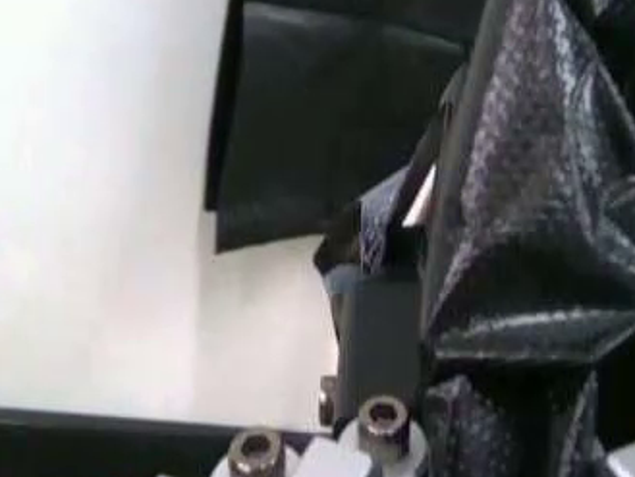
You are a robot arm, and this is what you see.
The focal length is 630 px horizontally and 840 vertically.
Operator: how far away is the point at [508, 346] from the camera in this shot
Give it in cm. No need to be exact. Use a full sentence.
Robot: From where the picture was taken, the point at [508, 346] is about 8 cm away.
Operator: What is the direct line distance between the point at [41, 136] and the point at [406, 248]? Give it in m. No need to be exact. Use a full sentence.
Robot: Measured in 3D, the distance from the point at [41, 136] to the point at [406, 248] is 0.32 m.
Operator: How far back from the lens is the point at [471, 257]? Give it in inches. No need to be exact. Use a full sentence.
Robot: The point at [471, 257] lies at roughly 3 in from the camera.
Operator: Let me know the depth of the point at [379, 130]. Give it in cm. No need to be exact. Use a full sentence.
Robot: The camera sees the point at [379, 130] at a depth of 40 cm.
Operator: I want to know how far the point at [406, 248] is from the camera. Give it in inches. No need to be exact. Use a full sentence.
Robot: Seen from the camera, the point at [406, 248] lies at a depth of 5 in.
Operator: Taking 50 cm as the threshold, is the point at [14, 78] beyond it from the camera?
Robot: No
